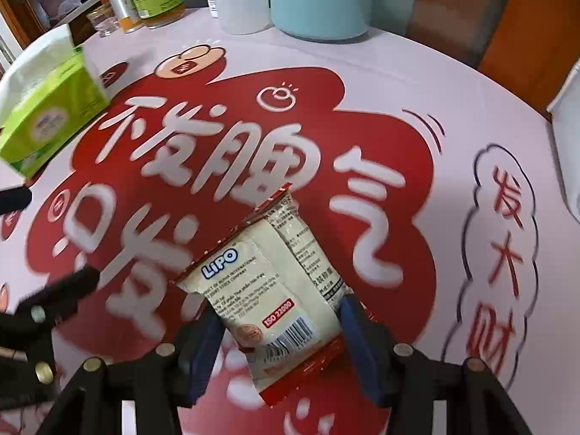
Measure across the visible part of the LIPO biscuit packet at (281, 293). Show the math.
Physical size ≈ 5.2 cm
Endpoints: (230, 331), (327, 259)
Size in pixels = √((327 - 230)² + (331 - 259)²) = 121 px
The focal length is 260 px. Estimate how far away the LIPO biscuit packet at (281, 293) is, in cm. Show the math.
Distance from the camera = focal length · physical size / size in pixels = 260 · 5.2 / 121 = 11.2 cm
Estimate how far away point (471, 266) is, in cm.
13.6
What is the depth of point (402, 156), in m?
0.166
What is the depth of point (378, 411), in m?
0.111
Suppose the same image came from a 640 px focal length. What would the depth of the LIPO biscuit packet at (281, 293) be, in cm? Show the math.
Distance from the camera = focal length · physical size / size in pixels = 640 · 5.2 / 121 = 27.5 cm
